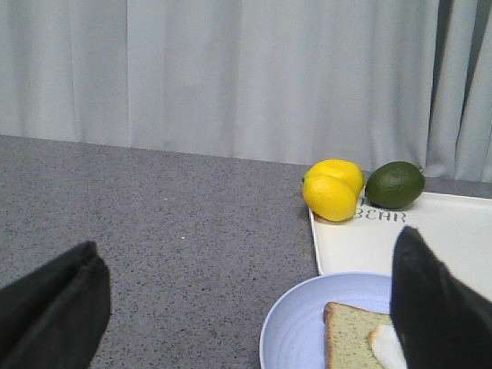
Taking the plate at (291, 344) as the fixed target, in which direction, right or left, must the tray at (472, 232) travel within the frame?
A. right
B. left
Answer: B
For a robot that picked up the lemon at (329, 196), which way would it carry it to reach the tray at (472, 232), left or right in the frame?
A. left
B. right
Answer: B
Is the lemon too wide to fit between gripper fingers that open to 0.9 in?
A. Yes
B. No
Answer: A
